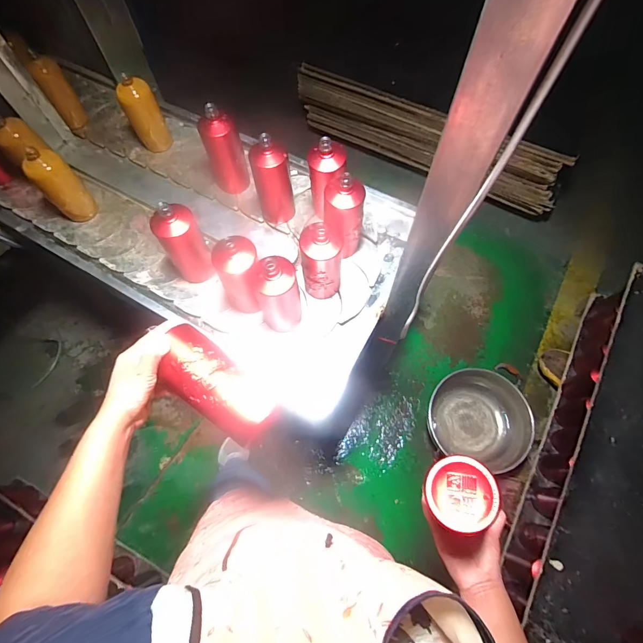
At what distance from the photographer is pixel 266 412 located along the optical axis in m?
1.314

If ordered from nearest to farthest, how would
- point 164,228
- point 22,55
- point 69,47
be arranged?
point 164,228 < point 22,55 < point 69,47

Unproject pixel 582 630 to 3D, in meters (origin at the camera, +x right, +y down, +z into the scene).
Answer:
(0.598, 0.708, 0.846)

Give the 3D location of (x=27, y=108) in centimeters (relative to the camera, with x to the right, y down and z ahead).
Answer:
(-70.8, -51.4, 88.8)

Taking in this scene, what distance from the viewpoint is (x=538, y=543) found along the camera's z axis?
3.352 ft

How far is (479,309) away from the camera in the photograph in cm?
153.4

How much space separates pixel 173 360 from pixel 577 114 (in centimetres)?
174.7

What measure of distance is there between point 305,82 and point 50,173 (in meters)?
1.258

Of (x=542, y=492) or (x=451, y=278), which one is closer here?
(x=542, y=492)

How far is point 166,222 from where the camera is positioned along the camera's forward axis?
0.704 metres

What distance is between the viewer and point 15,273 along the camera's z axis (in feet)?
4.920

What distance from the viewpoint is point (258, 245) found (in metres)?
0.831

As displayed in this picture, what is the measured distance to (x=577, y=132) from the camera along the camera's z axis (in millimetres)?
1479

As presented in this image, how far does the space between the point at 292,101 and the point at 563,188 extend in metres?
1.301

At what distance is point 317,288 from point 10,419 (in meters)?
1.444

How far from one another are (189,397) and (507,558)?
1.150 meters

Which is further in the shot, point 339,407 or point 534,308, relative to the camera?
point 534,308

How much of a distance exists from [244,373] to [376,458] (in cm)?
56.6

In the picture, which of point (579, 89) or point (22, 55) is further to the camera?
point (579, 89)

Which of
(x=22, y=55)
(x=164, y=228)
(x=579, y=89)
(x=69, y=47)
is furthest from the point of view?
(x=579, y=89)

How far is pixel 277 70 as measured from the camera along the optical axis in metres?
1.733

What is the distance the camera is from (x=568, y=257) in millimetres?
1631

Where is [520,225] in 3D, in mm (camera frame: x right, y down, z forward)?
(910, -439, 1678)
